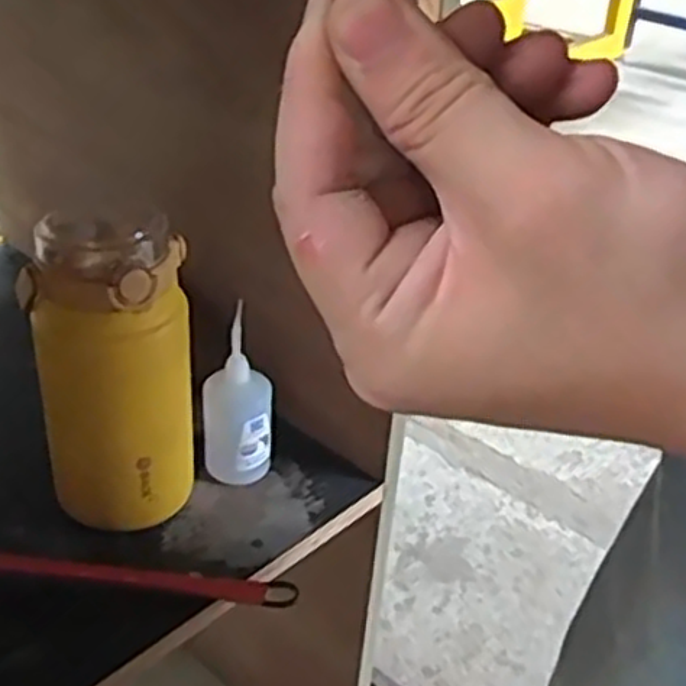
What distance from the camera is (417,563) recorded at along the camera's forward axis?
1232 mm

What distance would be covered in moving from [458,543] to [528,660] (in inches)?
8.00

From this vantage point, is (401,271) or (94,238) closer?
(401,271)

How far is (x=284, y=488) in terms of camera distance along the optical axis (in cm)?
68.5

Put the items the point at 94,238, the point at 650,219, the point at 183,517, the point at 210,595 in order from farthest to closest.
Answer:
1. the point at 183,517
2. the point at 210,595
3. the point at 94,238
4. the point at 650,219

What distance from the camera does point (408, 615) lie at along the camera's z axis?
116.5cm

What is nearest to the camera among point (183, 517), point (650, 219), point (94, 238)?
point (650, 219)

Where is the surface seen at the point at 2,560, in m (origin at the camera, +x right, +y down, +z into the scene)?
(-0.222, 0.142, 0.582)

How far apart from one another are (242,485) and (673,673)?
0.339 metres

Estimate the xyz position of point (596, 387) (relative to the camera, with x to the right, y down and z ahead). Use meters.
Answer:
(0.047, 0.008, 0.172)

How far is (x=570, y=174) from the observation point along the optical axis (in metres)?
0.166

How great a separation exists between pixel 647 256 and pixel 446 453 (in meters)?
1.286

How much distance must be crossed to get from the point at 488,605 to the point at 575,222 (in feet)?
3.598

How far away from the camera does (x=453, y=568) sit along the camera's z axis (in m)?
1.238

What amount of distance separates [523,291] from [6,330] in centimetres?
74.3

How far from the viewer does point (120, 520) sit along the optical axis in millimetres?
618

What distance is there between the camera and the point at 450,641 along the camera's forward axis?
1.137m

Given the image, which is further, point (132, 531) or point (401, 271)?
point (132, 531)

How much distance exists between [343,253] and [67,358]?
414mm

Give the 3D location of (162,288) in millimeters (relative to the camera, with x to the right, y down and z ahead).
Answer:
(-110, -33, 555)

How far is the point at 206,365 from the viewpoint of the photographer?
2.211 ft

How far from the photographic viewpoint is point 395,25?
17.8cm
